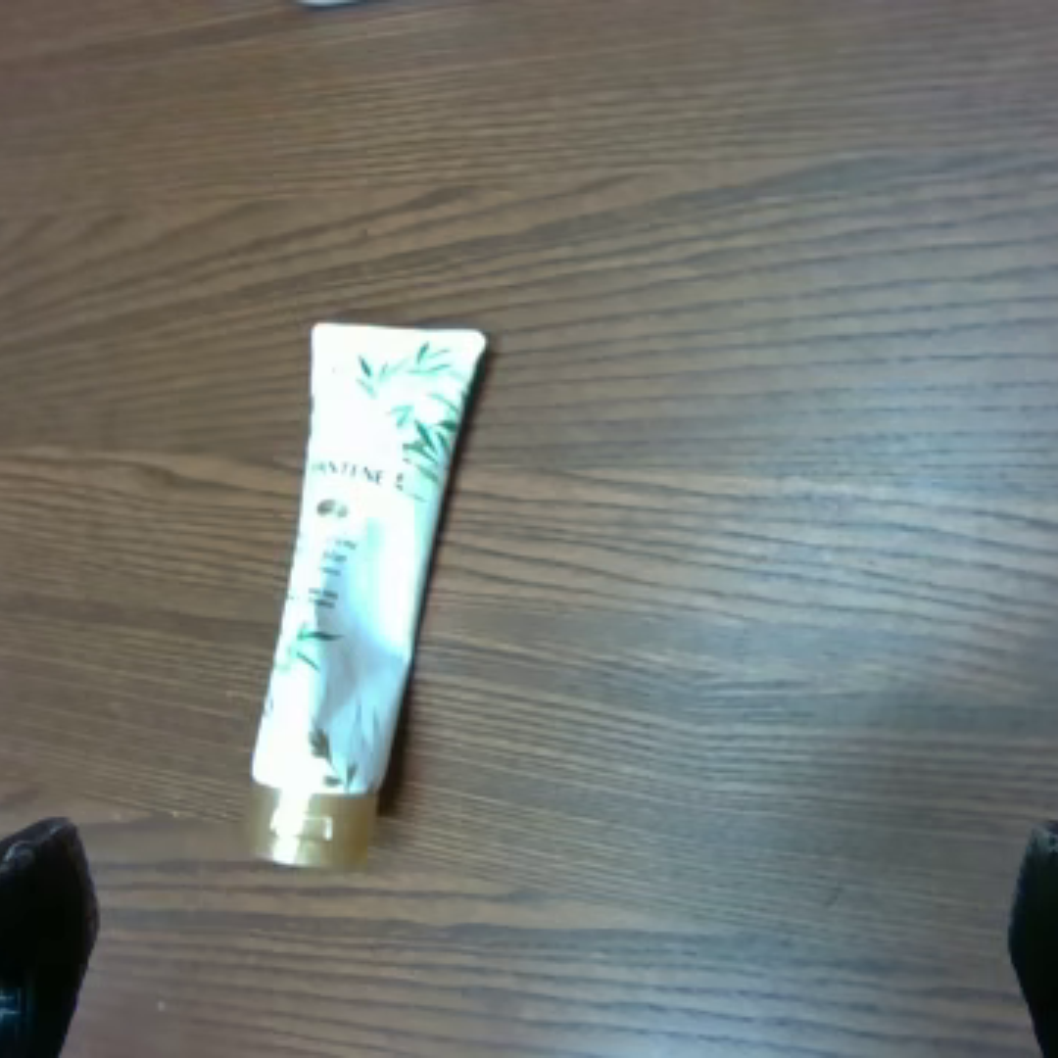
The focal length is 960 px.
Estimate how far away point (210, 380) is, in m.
0.442
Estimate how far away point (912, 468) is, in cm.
33.5
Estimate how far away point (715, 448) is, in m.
0.359
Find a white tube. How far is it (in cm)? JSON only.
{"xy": [395, 371], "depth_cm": 38.2}
